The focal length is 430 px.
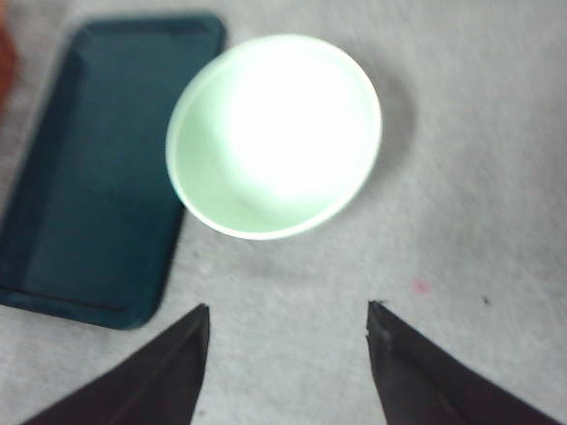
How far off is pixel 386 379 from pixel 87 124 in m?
0.352

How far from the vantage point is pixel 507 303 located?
0.257 m

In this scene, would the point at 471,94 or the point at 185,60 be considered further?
the point at 185,60

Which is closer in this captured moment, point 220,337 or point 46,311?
point 220,337

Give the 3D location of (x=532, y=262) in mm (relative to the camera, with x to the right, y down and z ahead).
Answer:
(149, 30, 259)

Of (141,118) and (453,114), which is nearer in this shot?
(453,114)

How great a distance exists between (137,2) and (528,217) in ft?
1.219

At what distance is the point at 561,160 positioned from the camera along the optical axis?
26.9 centimetres

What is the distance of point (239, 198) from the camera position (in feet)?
1.062

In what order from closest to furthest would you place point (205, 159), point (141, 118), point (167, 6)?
point (205, 159)
point (141, 118)
point (167, 6)

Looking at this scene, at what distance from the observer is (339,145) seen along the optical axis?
0.313 meters

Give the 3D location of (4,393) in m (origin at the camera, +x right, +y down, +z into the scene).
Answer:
(-0.212, 0.138, 0.331)

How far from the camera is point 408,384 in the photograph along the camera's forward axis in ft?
0.299

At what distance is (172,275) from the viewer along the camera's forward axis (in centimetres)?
32.0

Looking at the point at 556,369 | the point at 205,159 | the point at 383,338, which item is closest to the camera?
the point at 383,338

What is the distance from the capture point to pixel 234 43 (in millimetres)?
363

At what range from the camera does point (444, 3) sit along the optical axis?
0.320 m

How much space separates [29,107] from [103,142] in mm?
99

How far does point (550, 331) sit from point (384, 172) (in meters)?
0.136

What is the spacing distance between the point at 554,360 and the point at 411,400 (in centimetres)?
20.3

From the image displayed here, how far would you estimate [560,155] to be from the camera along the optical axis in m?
0.270

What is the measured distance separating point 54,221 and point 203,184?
0.473 ft

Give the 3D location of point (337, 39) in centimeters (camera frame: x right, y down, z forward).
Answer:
(4.2, -13.4, 33.7)
